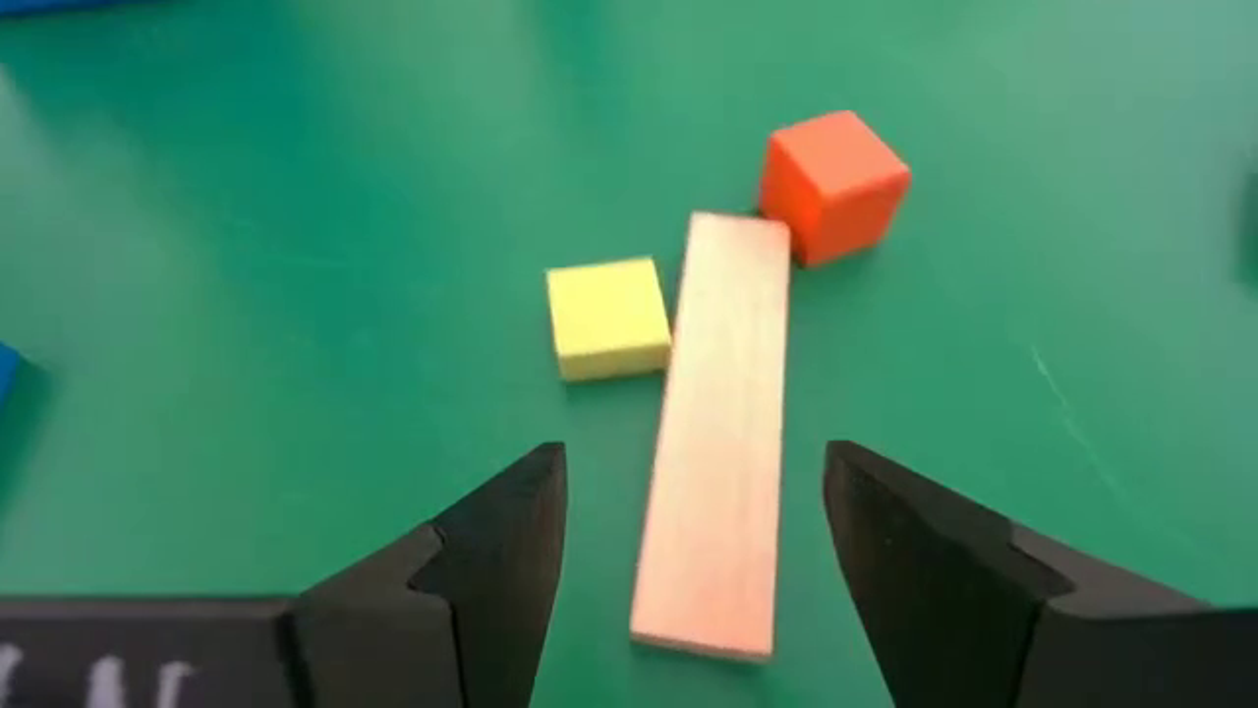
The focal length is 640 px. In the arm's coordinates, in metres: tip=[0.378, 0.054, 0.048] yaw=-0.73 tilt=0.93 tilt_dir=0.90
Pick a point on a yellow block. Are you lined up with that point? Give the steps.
Yellow block: at (608, 313)
Going straight down, the gripper lands at: (689, 536)
Offset right in the picture ≈ -0.019 m
Offset up in the picture ≈ 0.058 m
Picture right, in the arm's axes = (cos(yaw), sin(yaw)) = (cos(-0.73), sin(-0.73)) = (0.745, -0.667)
Picture up, in the arm's axes = (-sin(yaw), cos(yaw)) = (0.667, 0.745)
Move = offset right × picture right + offset up × picture up = -0.019 × (0.745, -0.667) + 0.058 × (0.667, 0.745) = (0.025, 0.056) m
Target = tip + move = (0.378, 0.054) + (0.025, 0.056) = (0.403, 0.110) m
Length of the move = √(0.025² + 0.056²) = 0.061 m
Lined up (within 0.02 m)? 0.061 ≥ 0.02, so no
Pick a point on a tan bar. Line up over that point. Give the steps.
Tan bar: at (718, 433)
Going straight down, the gripper lands at: (689, 536)
Offset right in the picture ≈ 0.008 m
Offset up in the picture ≈ 0.026 m
Picture right, in the arm's axes = (cos(yaw), sin(yaw)) = (cos(-0.73), sin(-0.73)) = (0.745, -0.667)
Picture up, in the arm's axes = (-sin(yaw), cos(yaw)) = (0.667, 0.745)
Move = offset right × picture right + offset up × picture up = 0.008 × (0.745, -0.667) + 0.026 × (0.667, 0.745) = (0.023, 0.014) m
Target = tip + move = (0.378, 0.054) + (0.023, 0.014) = (0.401, 0.068) m
Length of the move = √(0.023² + 0.014²) = 0.027 m
Lined up to begin with (within 0.02 m)? 0.027 ≥ 0.02, so no
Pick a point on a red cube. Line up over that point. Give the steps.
Red cube: at (832, 185)
Going straight down, the gripper lands at: (689, 536)
Offset right in the picture ≈ 0.042 m
Offset up in the picture ≈ 0.089 m
Picture right, in the arm's axes = (cos(yaw), sin(yaw)) = (cos(-0.73), sin(-0.73)) = (0.745, -0.667)
Picture up, in the arm's axes = (-sin(yaw), cos(yaw)) = (0.667, 0.745)
Move = offset right × picture right + offset up × picture up = 0.042 × (0.745, -0.667) + 0.089 × (0.667, 0.745) = (0.091, 0.038) m
Target = tip + move = (0.378, 0.054) + (0.091, 0.038) = (0.469, 0.092) m
Length of the move = √(0.091² + 0.038²) = 0.099 m
Lined up to begin with (within 0.02 m)? 0.099 ≥ 0.02, so no
